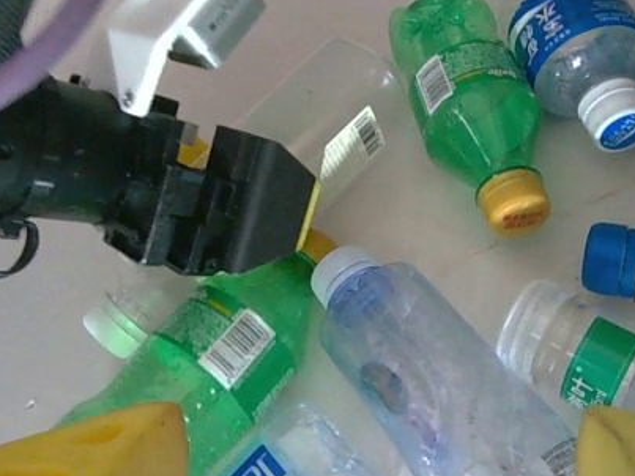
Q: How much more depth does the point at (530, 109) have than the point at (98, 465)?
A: 21.1 cm
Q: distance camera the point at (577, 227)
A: 29.5 cm
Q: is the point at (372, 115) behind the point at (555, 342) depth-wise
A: Yes
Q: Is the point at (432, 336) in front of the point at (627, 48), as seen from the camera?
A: Yes
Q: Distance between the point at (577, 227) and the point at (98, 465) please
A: 27.1 cm
